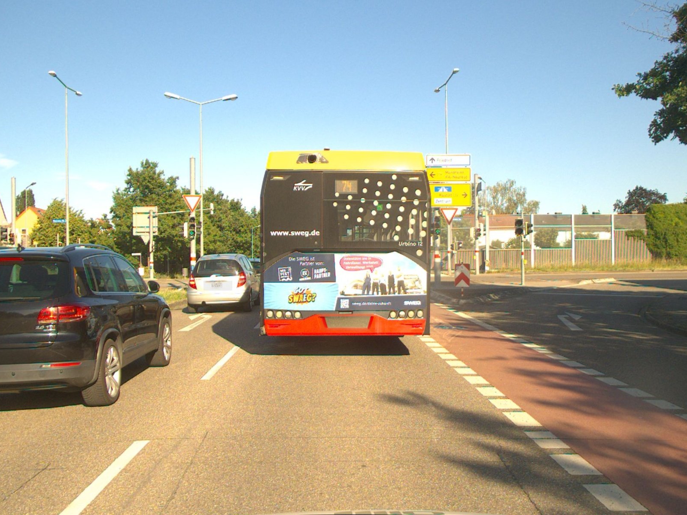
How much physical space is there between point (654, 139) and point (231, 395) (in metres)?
11.8

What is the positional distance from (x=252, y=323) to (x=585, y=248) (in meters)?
55.3

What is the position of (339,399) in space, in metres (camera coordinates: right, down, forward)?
(-0.04, 1.47, 7.55)

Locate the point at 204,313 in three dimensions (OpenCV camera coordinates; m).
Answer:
(-3.83, 1.47, 19.17)

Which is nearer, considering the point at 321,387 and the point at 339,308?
the point at 321,387

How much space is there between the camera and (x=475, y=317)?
57.8 ft

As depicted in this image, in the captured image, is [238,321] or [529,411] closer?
[529,411]

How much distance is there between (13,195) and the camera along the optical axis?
44039 millimetres

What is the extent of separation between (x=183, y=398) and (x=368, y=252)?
11.9 feet

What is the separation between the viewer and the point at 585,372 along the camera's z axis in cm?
936

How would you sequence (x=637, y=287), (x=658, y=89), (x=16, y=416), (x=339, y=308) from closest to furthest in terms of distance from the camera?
(x=16, y=416) → (x=339, y=308) → (x=658, y=89) → (x=637, y=287)

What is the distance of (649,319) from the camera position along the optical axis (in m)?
17.4

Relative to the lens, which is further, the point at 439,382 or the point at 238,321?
the point at 238,321

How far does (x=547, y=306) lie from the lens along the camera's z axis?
21432 mm

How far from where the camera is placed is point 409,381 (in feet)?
28.3

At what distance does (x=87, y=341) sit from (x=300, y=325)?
3.78 meters

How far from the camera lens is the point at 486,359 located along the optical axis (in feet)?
34.5

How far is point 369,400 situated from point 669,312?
42.4 ft

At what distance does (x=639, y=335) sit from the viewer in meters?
13.9

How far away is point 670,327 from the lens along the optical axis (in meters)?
15.3

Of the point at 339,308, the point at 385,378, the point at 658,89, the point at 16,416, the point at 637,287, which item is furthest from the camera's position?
the point at 637,287

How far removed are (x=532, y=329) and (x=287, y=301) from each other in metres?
6.90

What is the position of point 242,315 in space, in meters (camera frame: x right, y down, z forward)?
(-2.67, 1.46, 18.36)
